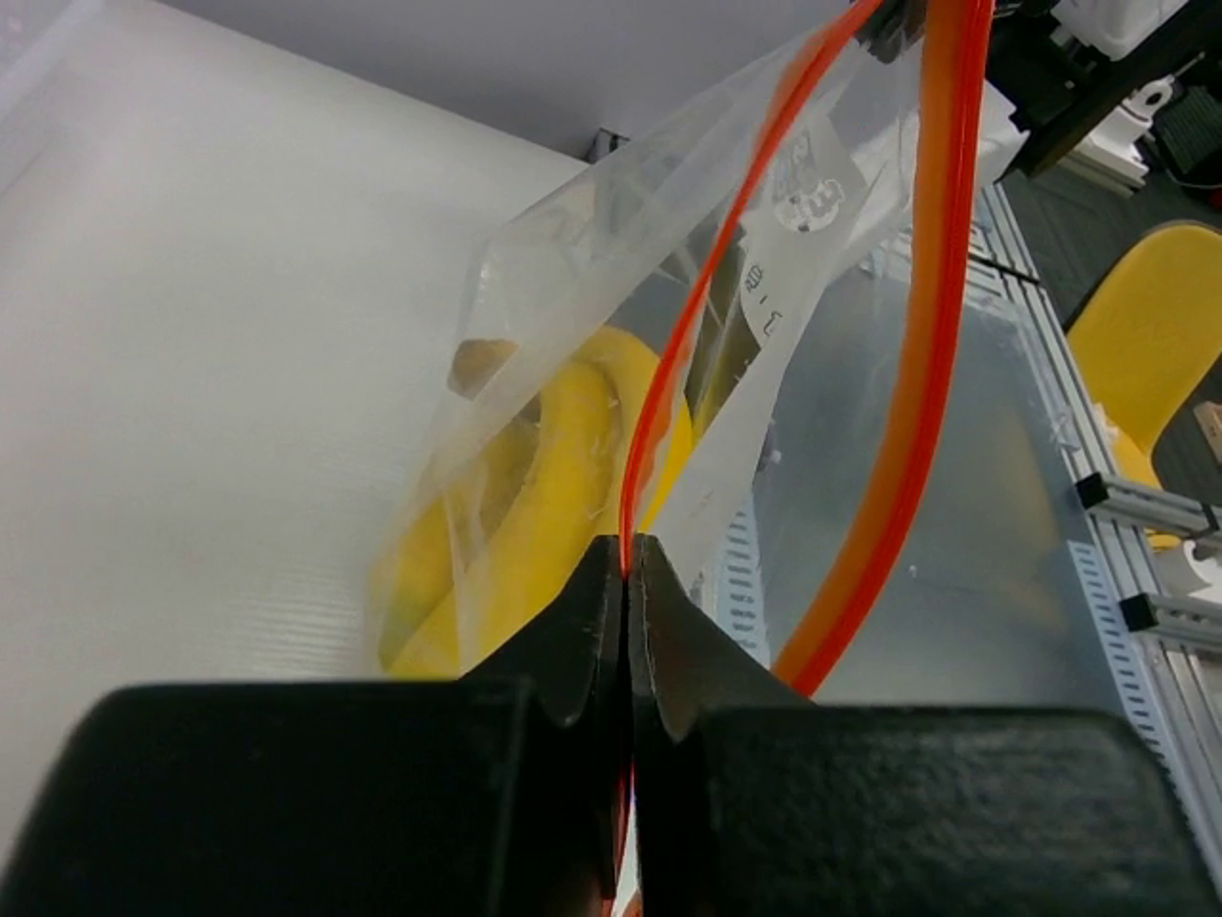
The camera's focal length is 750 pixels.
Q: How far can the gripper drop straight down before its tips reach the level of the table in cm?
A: around 27.3 cm
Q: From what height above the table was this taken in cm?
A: around 39.8 cm
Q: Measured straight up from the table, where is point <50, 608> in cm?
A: around 0.0 cm
